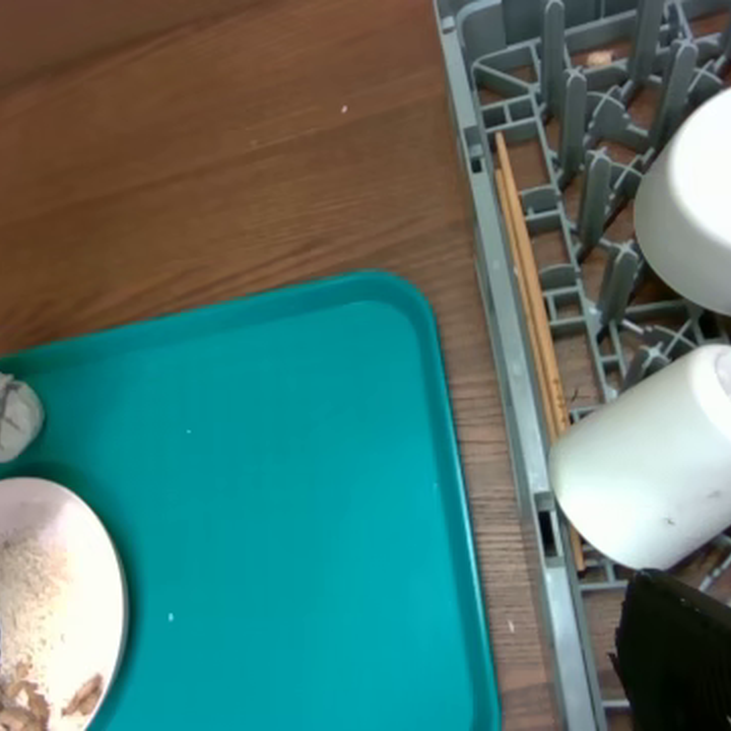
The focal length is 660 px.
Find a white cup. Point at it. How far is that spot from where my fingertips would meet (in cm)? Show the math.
Where the fingertips would meet: at (303, 605), depth ≈ 9.5 cm
White cup: at (669, 463), depth ≈ 25.5 cm
Ahead = object depth − fingertip depth = 25.5 − 9.5 = 16.0 cm
Right of the fingertips ≈ 14.2 cm
Down from the fingertips ≈ 0.4 cm
Straight-line distance = √(ahead² + right² + down²) = √(16.0² + 14.2² + 0.4²) = 21.4 cm
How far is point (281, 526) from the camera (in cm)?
40.2
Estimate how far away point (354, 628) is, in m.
0.37
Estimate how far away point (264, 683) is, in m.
0.37
